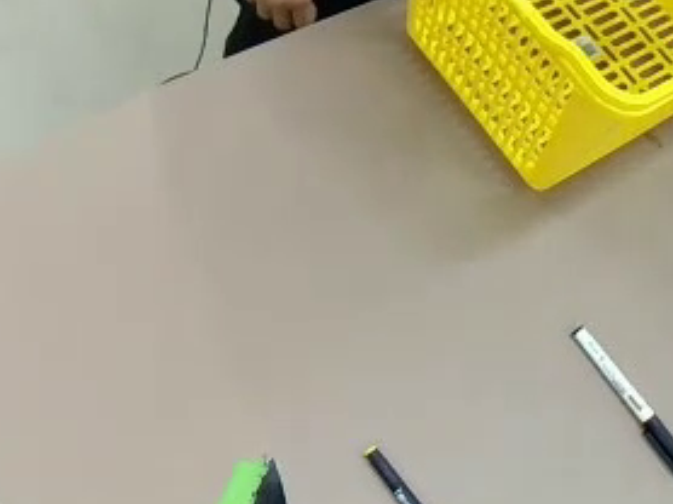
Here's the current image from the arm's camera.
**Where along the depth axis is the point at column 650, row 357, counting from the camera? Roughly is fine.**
~65 cm

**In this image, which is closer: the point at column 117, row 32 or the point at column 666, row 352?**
the point at column 666, row 352

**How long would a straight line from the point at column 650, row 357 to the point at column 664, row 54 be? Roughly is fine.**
~31 cm

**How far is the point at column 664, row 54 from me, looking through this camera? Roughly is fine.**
~77 cm

